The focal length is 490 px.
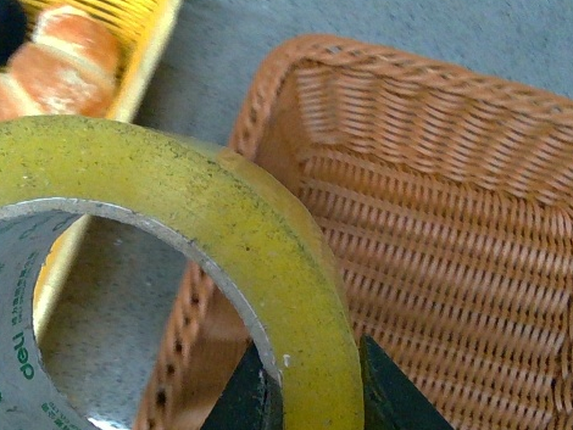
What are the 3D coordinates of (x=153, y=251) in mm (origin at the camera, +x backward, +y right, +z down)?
(-281, -78, 22)

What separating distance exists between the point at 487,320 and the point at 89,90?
250 millimetres

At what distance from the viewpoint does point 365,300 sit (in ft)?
0.887

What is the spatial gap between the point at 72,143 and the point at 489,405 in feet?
0.853

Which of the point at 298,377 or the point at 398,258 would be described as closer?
the point at 298,377

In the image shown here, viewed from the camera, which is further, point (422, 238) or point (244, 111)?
point (422, 238)

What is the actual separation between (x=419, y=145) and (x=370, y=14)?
0.116 m

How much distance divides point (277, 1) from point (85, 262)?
216 millimetres

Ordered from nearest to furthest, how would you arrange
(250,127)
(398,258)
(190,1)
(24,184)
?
(24,184) → (250,127) → (398,258) → (190,1)

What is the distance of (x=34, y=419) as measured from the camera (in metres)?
0.116

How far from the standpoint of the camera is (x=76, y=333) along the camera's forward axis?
26.3cm

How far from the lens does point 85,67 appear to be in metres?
0.253

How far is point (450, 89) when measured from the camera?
9.86 inches

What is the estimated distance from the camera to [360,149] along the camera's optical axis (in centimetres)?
29.3

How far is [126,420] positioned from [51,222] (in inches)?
7.24

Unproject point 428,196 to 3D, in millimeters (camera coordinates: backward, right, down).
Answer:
(-292, 83, -10)

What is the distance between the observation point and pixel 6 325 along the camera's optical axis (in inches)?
4.63

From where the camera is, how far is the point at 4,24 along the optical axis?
0.275m

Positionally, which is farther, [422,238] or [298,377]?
[422,238]

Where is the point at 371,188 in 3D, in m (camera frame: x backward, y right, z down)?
(-0.290, 0.049, -0.015)

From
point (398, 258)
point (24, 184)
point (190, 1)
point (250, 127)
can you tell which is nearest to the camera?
point (24, 184)

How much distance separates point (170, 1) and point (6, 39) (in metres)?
0.106

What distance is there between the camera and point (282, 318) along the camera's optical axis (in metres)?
0.083
